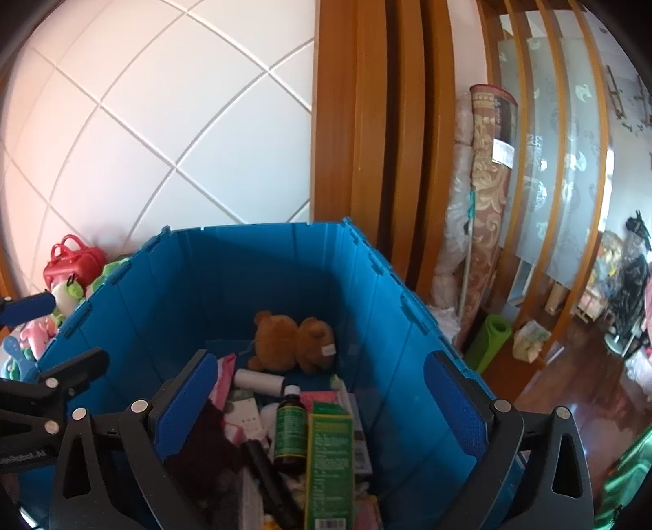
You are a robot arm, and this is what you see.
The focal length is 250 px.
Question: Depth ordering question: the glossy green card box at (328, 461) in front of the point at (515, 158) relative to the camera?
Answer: Yes.

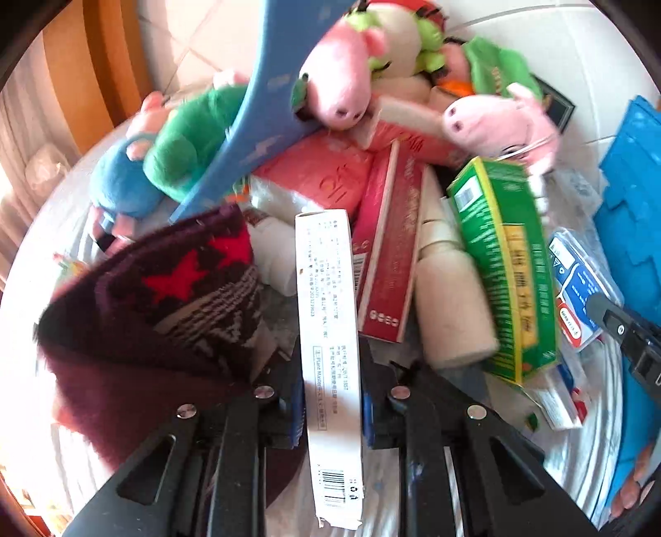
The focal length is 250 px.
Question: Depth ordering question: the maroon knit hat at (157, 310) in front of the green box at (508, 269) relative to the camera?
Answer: Yes.

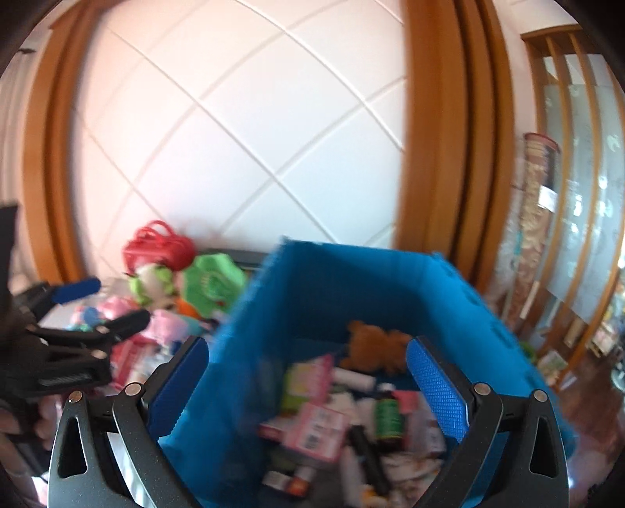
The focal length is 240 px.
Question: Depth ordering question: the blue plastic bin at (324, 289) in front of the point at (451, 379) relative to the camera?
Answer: No.

